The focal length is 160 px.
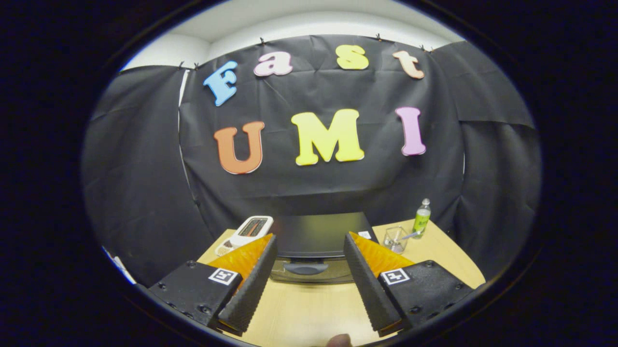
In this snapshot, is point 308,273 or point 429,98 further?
point 429,98

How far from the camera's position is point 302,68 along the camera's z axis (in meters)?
0.690

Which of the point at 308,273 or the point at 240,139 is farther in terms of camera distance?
the point at 240,139

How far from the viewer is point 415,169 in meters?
0.729

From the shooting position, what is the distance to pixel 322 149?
76.7cm

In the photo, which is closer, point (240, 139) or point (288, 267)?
point (288, 267)

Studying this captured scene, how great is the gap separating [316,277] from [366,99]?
0.931 m

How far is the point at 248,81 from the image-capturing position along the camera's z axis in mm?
709

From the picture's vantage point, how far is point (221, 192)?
31.77 inches

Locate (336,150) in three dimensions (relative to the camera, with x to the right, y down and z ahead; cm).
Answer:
(11.4, -14.4, 76.5)

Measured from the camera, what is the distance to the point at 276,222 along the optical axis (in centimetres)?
51.0

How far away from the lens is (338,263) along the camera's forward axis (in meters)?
0.328

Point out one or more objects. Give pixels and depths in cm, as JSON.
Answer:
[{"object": "bottle", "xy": [422, 218], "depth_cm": 48.5}]

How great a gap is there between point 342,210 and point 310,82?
828 millimetres

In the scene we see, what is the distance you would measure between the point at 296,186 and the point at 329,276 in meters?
0.534

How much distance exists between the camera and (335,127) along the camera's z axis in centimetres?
74.8

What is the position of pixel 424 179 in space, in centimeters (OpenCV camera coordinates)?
(63.9, 2.5, 73.1)

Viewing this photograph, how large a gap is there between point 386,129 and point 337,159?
1.057ft
